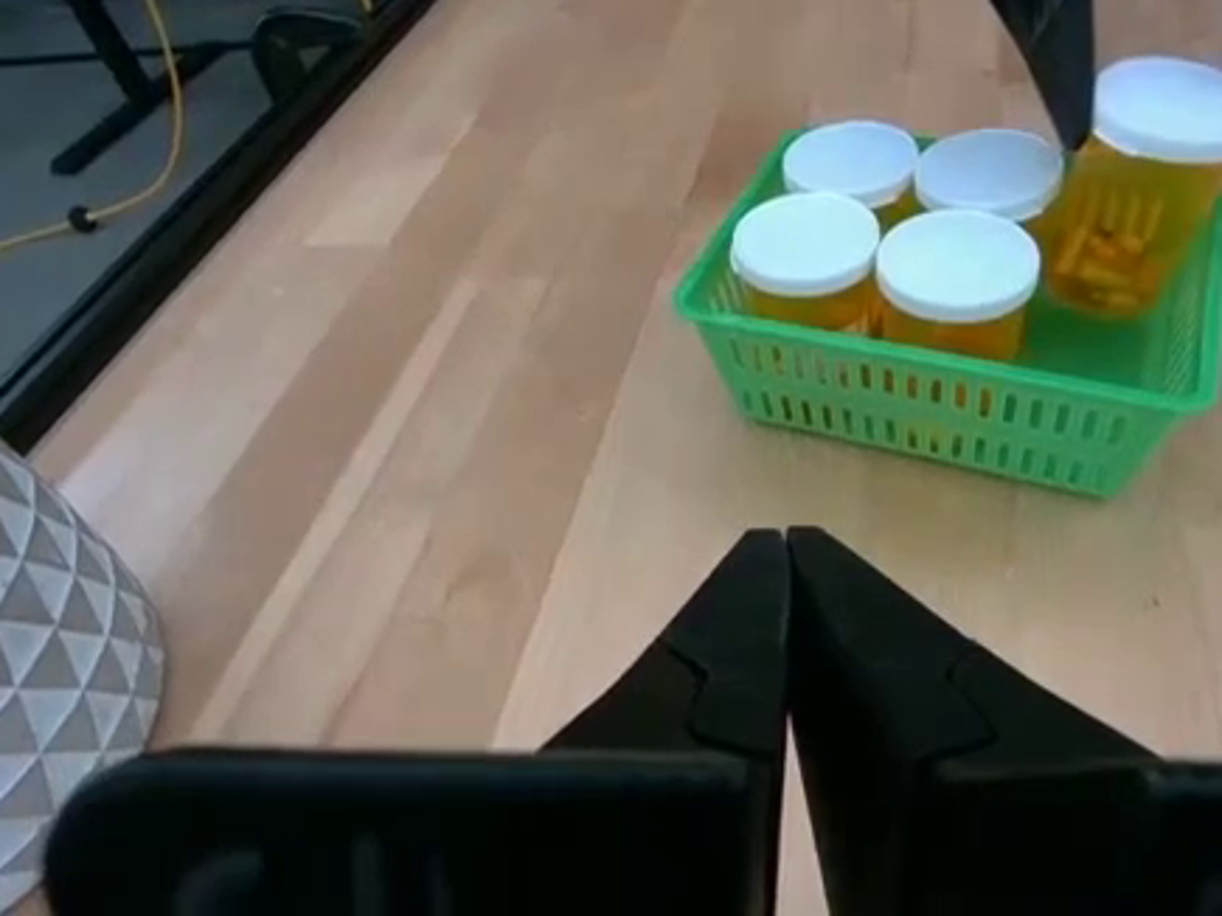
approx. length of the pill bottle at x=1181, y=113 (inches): 3
